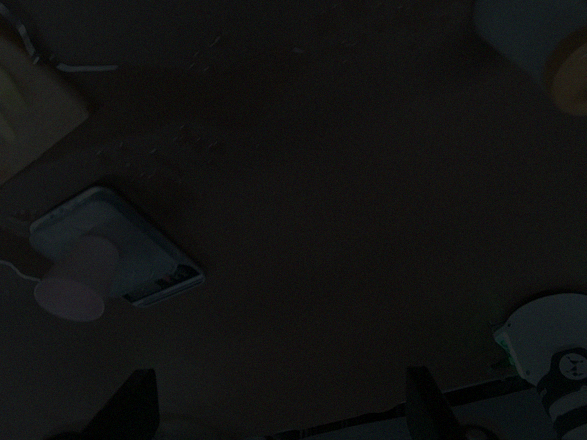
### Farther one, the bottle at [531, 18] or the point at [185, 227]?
the point at [185, 227]

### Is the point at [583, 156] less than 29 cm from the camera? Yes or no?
no

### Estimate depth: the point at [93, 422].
about 11.8 cm

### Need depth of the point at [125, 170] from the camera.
about 51.6 cm

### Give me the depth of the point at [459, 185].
about 50.6 cm

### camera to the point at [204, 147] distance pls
about 48.8 cm

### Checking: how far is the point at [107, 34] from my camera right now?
about 40.8 cm

